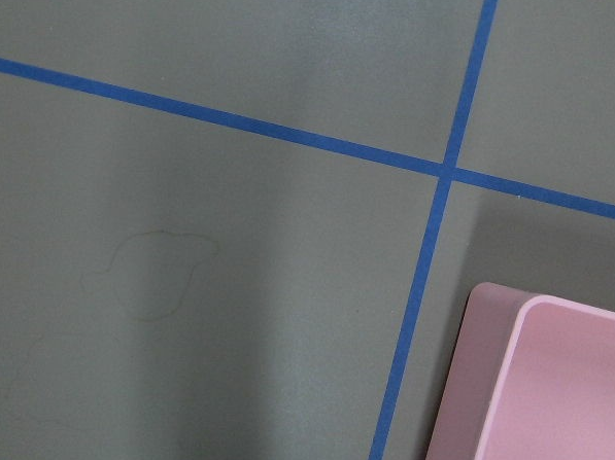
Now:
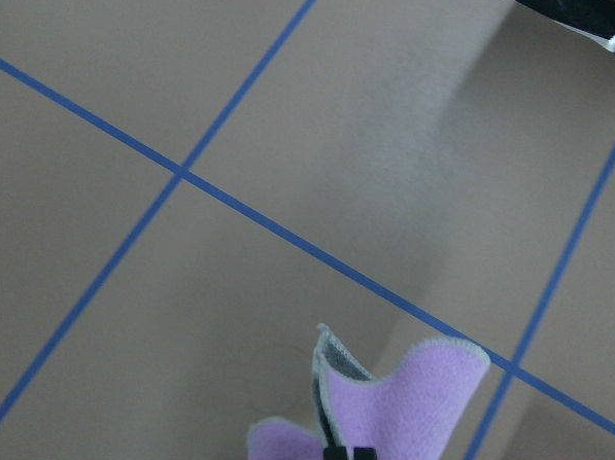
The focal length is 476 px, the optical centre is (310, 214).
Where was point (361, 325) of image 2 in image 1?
[235, 179]
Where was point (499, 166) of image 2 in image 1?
out of view
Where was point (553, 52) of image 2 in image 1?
out of view
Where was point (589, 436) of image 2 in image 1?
[562, 225]
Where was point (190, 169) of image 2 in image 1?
out of view
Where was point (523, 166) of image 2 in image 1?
out of view
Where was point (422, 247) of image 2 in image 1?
[290, 46]
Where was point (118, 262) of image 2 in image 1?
out of view
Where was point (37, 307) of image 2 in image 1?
out of view
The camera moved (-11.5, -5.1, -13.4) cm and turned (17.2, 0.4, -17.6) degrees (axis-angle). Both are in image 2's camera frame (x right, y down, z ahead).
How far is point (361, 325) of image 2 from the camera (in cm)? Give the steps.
In image 1: (235, 179)
Lens distortion: small
Corrected for the turn = (235, 179) rotated by (-17.2, -0.4, 17.6) degrees = (223, 299)
Disparity in x = 223 - 361 = -138 px
Pixels from centre = 223 - 310 = -87 px
Depth = (focal length * move right - pixels from centre * move ahead) / disparity = (476 * (-11.5) - (-87) * (-13.4)) / (-138) = (-5474 - 1165.8) / (-138) = -6639.8 / (-138) = 48.1 cm
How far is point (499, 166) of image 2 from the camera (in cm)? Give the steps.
In image 1: out of view, so can't triangulate
Depth ~ 53.5 cm
